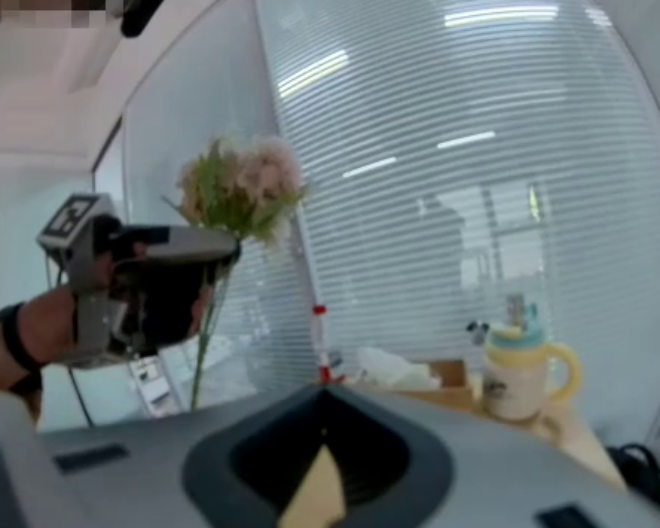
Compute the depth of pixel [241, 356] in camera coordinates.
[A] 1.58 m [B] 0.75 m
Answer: [B]
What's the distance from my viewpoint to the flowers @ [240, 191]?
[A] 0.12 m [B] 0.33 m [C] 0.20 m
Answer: [C]
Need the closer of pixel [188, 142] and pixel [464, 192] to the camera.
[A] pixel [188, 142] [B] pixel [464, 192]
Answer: [B]
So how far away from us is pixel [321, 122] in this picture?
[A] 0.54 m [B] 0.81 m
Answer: [A]
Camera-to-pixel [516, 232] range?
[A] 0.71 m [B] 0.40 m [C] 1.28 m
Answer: [B]
